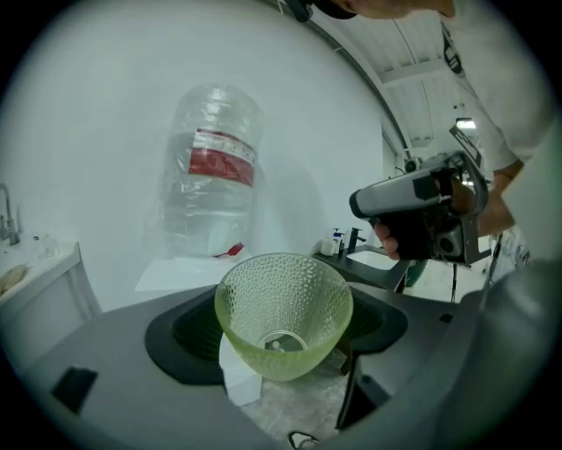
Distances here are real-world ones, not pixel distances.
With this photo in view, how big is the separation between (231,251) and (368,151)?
1438 millimetres

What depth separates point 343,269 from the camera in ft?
2.062

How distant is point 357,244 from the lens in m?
1.104

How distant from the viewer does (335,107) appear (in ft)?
2.443

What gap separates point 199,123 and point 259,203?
1.211 ft

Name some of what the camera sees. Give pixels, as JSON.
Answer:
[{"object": "pale green dimpled glass cup", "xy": [284, 310]}]

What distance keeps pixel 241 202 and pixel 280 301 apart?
25.6cm

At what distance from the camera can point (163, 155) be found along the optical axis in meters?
0.216

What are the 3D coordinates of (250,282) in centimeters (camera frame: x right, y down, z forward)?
(-2.1, 4.0, 8.9)

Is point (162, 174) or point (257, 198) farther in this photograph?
point (257, 198)

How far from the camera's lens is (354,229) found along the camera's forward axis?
0.943 m

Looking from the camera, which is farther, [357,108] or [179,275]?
[357,108]

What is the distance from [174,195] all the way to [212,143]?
12.5cm

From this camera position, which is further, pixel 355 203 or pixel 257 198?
pixel 257 198

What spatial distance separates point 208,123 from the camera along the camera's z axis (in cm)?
21.5

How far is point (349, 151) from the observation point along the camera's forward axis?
86.4 cm

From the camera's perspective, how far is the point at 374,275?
1.854ft

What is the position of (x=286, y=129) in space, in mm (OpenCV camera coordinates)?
(26, -464, 569)
